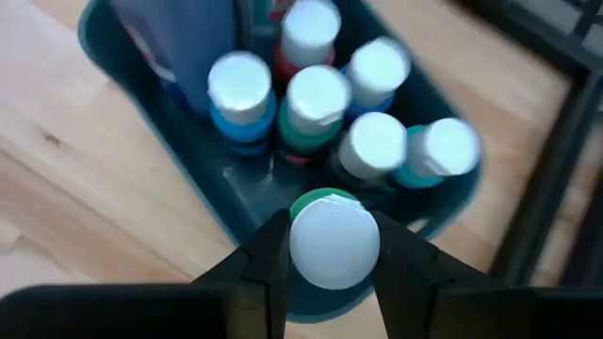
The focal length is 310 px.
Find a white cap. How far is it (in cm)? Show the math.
Location: (334, 235)
Opposite edges: (305, 208), (364, 277)
Size in the image = √((364 − 305)² + (277 − 208)²) = 91 px
True size ≈ 2.6 cm
Distance from the camera = focal length × true size ÷ size in the image = 310 × 2.6 ÷ 91 = 8.9 cm
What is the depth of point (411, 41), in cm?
27.3
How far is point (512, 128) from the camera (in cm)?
27.0
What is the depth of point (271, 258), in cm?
6.9
